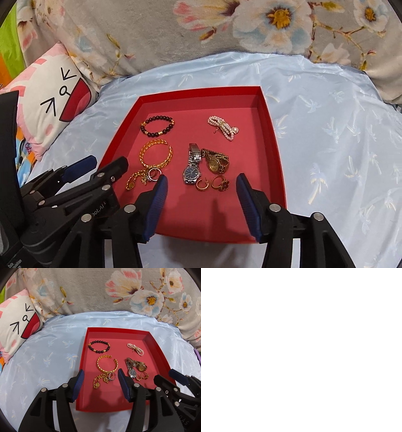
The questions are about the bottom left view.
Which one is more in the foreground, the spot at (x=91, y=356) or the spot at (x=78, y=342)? spot at (x=91, y=356)
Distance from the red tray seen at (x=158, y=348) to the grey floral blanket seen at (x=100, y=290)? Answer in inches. 14.0
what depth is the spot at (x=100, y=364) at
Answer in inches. 8.4
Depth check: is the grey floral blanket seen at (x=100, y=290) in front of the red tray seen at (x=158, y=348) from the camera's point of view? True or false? False
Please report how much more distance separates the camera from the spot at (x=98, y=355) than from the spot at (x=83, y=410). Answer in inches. 5.5
